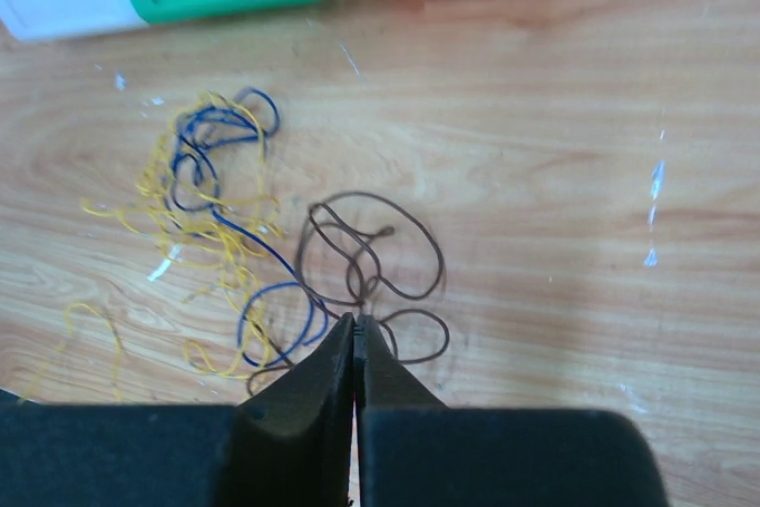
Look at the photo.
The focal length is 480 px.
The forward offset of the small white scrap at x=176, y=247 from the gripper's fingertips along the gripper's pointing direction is 11 cm.
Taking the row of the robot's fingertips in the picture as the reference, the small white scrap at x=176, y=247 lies above it.
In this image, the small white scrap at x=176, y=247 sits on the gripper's left.
